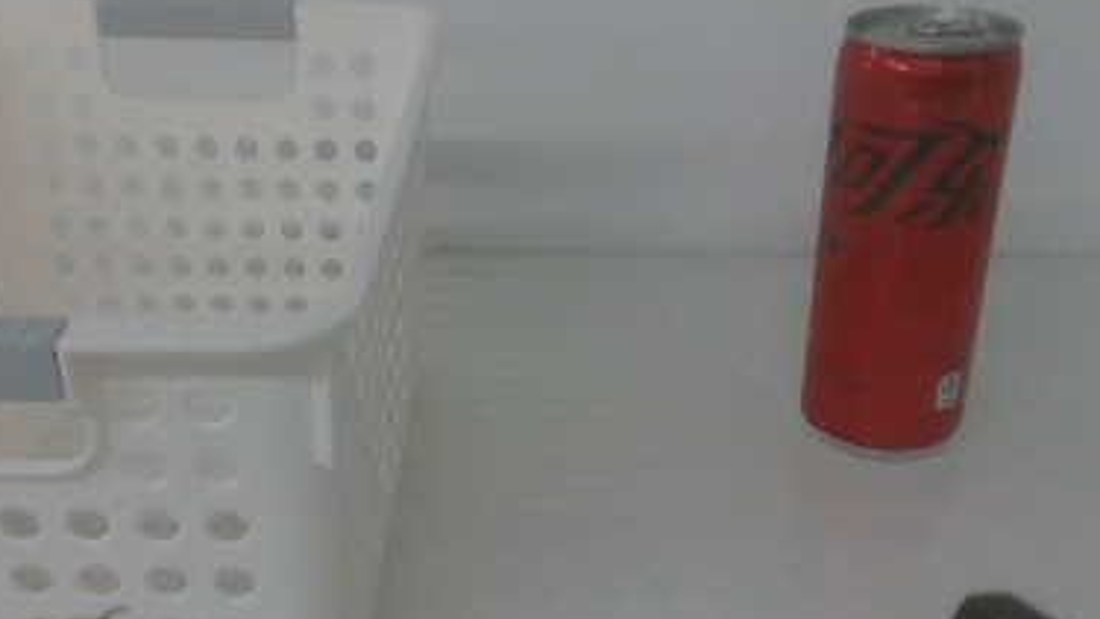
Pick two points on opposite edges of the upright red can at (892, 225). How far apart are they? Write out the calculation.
Physical span ≈ 5.2 cm
Edge pixels: (822, 218), (991, 236)
Span in pixels = √((991 − 822)² + (236 − 218)²) = 170 px
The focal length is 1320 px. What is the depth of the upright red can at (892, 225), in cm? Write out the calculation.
Distance = focal length × physical span / span in pixels = 1320 × 5.2 / 170 = 40.4 cm
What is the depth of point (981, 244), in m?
0.423
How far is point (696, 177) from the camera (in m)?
0.620
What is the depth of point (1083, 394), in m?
0.509
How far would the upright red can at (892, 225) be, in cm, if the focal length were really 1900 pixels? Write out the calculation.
Distance = focal length × physical span / span in pixels = 1900 × 5.2 / 170 = 58.1 cm
